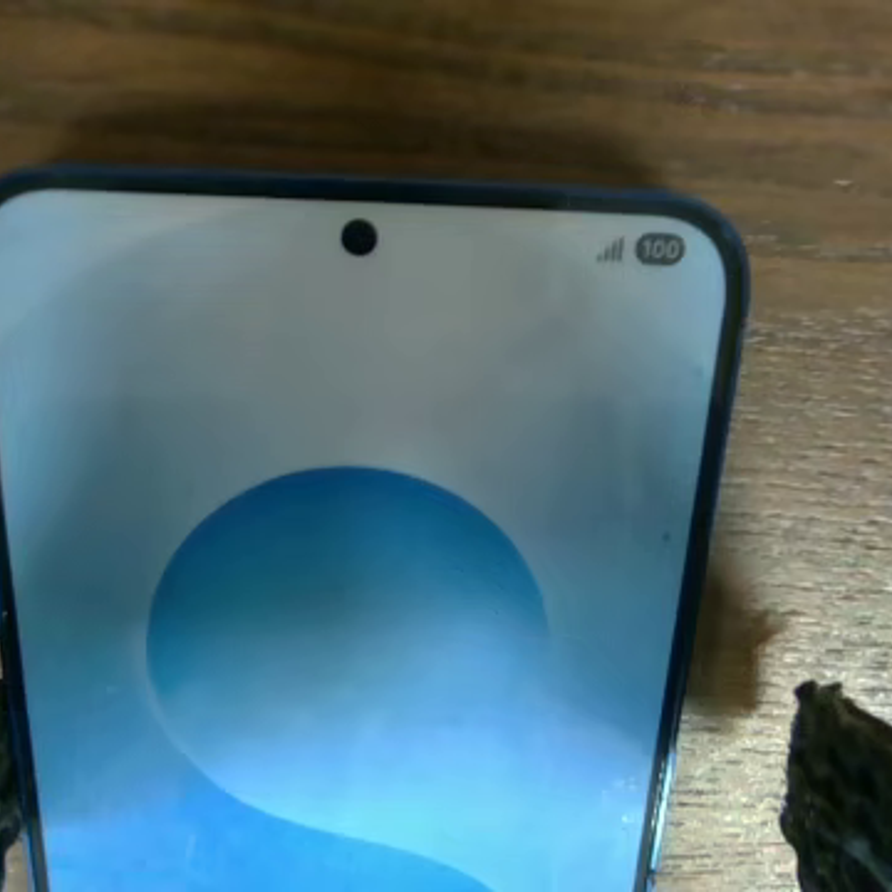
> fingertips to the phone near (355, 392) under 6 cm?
Yes
